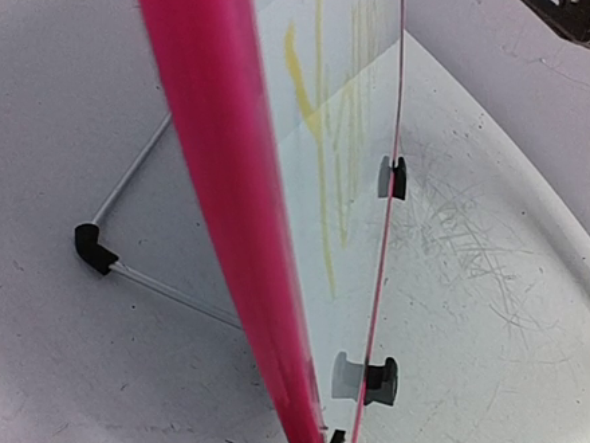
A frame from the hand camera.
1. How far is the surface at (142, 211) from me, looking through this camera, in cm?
22.5 cm or so.
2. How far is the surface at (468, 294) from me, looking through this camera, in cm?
33.2 cm or so.
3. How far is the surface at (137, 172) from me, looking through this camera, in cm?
23.6 cm or so.
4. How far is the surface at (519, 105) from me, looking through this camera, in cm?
60.7 cm or so.
